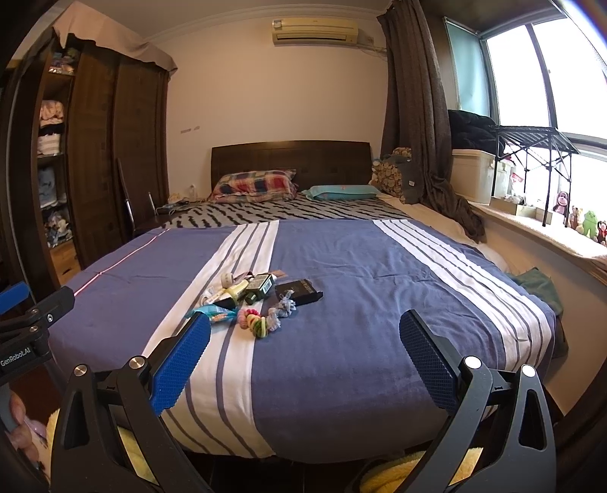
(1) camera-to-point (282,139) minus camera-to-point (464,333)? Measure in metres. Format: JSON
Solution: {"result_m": 1.64}
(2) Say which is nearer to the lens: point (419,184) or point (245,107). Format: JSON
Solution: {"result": "point (419,184)"}
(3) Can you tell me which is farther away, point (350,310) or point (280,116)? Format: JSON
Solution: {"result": "point (280,116)"}
